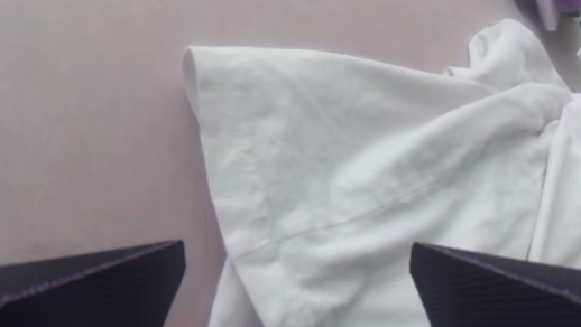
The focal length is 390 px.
Checking: how far is the t-shirt at x=369, y=170 from my camera right now? (in millimeters) Approximately 197 mm.
what is distance between the surface at x=432, y=171 and the t-shirt at x=369, y=170
(in millimeters) Approximately 42 mm.
Give the depth of the surface at x=432, y=171 relative to the camera. (in millimeters) Approximately 210 mm.
How far from the camera would you say the surface at x=375, y=20 is? (in millimeters) Approximately 234 mm.
Depth to the surface at x=454, y=12, please. (in millimeters) Approximately 293 mm.
Does the surface at x=296, y=246 or the surface at x=371, y=59 sit farther from the camera? The surface at x=371, y=59.
What's the range from the camera to the surface at x=204, y=58? (in millimeters) Approximately 167 mm.
